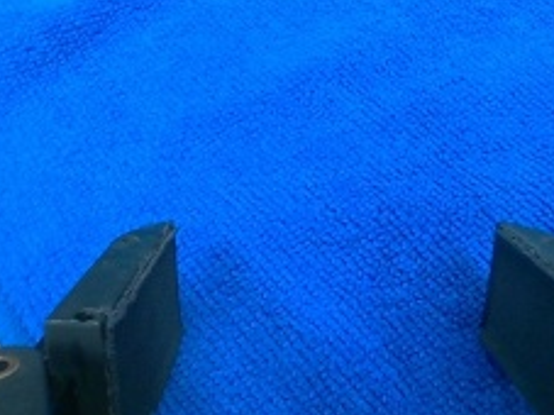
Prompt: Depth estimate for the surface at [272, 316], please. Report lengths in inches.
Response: I'd say 4.2 inches.

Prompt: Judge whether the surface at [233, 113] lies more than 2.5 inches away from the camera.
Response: Yes

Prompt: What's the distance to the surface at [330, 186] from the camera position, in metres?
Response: I'd say 0.122 metres.

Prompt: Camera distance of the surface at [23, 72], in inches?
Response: 5.6 inches, roughly.

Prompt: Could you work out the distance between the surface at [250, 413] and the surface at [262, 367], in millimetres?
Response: About 9 millimetres.

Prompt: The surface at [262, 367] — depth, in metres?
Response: Maybe 0.102 metres.

